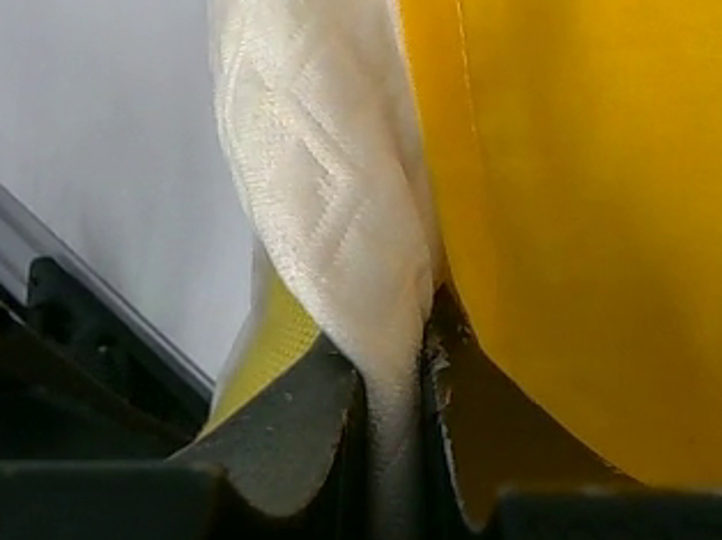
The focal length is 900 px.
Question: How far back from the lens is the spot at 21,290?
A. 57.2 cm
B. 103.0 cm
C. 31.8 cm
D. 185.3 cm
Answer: A.

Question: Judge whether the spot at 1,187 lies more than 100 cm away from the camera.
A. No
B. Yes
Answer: A.

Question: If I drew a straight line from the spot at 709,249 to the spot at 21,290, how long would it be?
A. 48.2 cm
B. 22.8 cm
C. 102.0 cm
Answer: A.

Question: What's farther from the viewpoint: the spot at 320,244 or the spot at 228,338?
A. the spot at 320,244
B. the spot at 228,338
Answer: B.

